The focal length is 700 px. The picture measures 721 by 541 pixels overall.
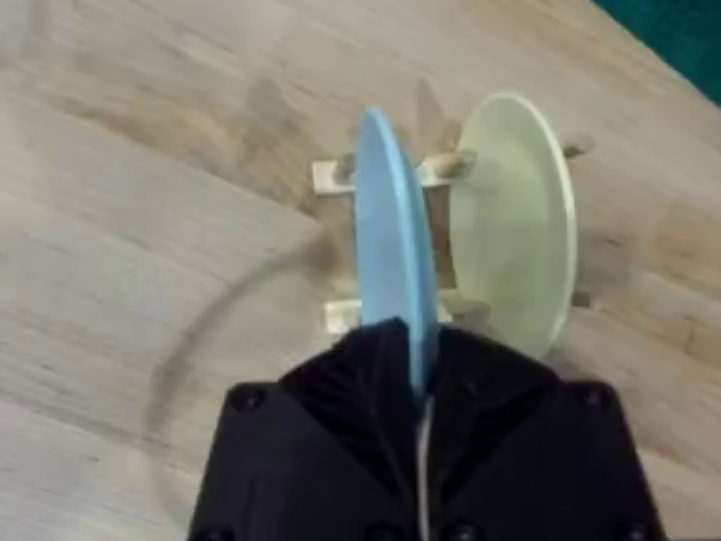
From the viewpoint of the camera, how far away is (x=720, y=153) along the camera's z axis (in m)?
0.370

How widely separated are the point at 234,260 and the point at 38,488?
0.466 feet

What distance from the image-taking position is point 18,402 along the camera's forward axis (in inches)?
13.40

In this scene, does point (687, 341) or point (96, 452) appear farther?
point (687, 341)

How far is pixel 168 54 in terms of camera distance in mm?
346

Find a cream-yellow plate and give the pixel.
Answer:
(526, 214)

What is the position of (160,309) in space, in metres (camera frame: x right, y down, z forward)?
(-0.096, 0.019, 0.346)

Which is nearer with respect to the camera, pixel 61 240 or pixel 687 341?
pixel 61 240

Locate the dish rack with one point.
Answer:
[335, 178]

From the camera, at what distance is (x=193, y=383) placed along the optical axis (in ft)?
1.138

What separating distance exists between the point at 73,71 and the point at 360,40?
0.137m

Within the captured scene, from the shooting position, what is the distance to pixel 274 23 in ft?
1.149

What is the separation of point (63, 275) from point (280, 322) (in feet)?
0.340

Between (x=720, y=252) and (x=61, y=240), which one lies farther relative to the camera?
(x=720, y=252)

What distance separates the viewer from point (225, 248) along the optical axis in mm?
348

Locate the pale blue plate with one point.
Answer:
(392, 242)

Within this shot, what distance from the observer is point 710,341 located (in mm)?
370

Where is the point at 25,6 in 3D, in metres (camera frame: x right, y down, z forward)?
(-0.155, -0.123, 0.341)

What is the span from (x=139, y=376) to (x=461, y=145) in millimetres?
192

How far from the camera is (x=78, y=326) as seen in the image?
0.343m
